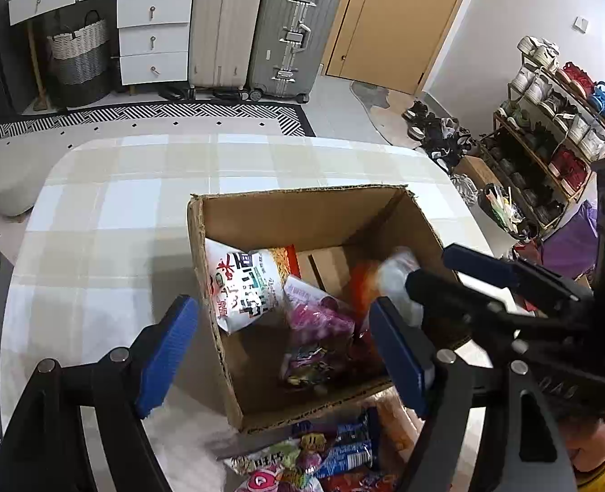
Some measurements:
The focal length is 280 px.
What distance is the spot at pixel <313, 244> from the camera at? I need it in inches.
The spot at pixel <313, 244> sits about 12.7 in away.
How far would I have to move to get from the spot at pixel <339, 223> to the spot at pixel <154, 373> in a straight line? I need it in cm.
About 25.3 cm, straight-line.
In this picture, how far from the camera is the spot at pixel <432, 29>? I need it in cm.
The spot at pixel <432, 29> sits about 181.7 cm away.
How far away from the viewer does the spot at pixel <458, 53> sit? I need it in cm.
Approximately 194.8 cm.
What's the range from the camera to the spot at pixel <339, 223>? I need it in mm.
About 302 mm.
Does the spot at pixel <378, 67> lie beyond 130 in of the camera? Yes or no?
No
